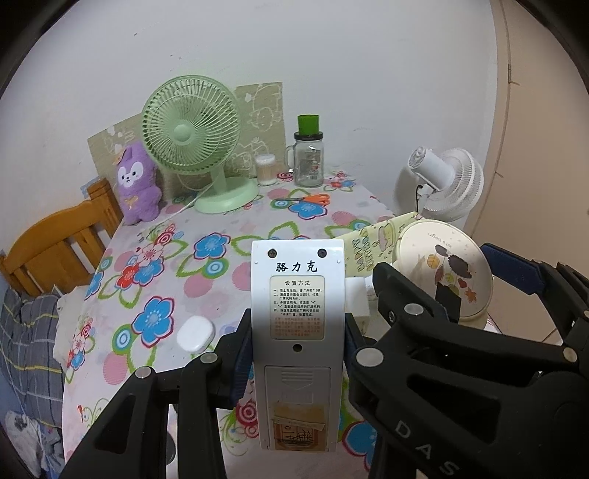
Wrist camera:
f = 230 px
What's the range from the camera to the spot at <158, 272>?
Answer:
36.7 centimetres
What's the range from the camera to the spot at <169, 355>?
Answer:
24.9 centimetres
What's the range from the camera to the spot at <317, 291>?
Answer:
10.0 centimetres
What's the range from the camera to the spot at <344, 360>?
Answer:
9.7 centimetres
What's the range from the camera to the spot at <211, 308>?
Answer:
30.7 centimetres
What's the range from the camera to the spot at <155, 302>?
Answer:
31.5 centimetres
